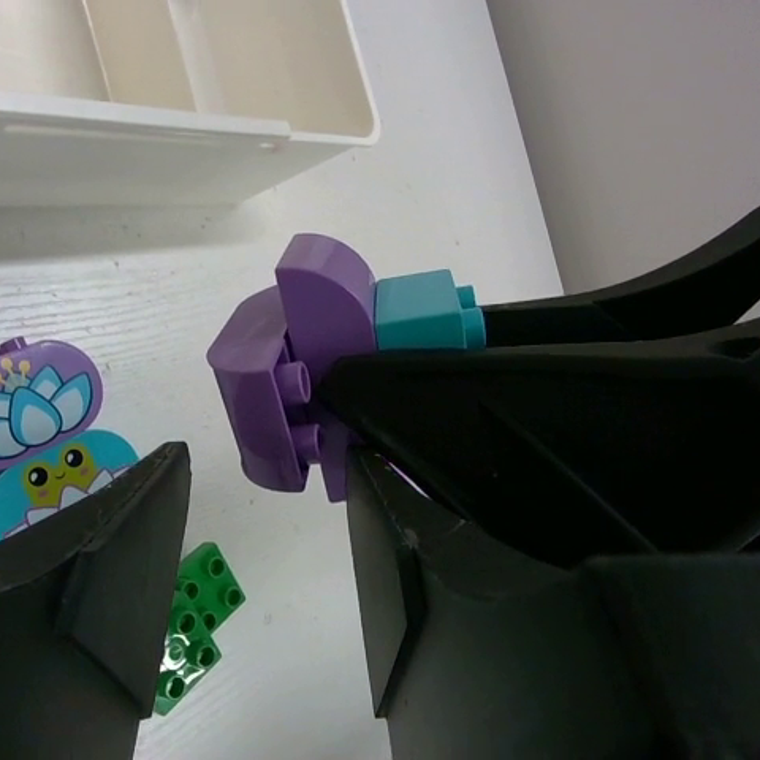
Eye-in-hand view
Query: State which side of the image the purple lego near (8, 402) should be moved toward to align with the gripper.
Result: right
Query: Is the purple lego near (8, 402) supposed to come closer to the camera or go farther from the camera to get to the teal lego near (420, 309)?
Result: closer
Query: Taking the teal lego near (420, 309) as the fixed target, in which direction, right or left, must the purple lego near (8, 402) travel within the frame?
Result: right
